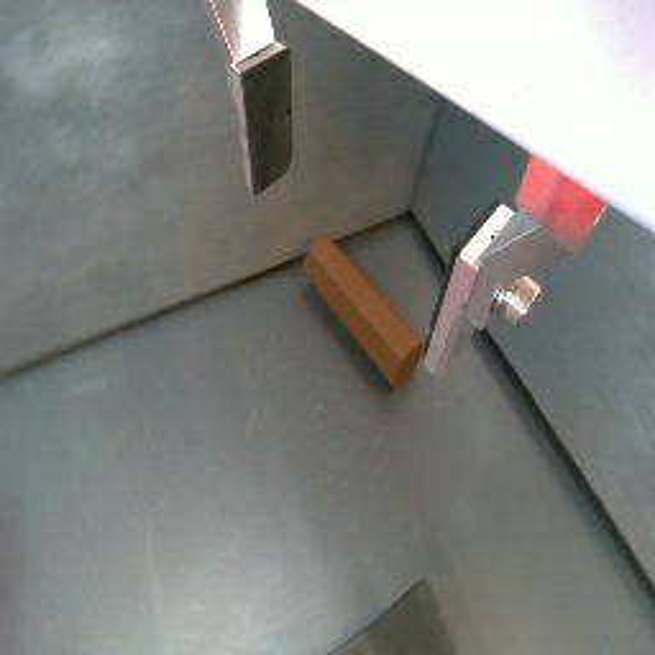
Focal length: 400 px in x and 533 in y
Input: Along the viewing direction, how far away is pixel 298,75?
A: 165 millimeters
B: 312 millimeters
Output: B
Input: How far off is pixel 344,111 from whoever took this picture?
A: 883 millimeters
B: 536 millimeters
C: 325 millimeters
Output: C
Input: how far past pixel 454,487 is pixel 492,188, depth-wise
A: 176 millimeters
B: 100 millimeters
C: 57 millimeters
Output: C
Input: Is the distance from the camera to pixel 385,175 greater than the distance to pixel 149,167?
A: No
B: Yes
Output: B
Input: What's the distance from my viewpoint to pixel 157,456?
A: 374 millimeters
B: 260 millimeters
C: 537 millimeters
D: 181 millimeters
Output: B
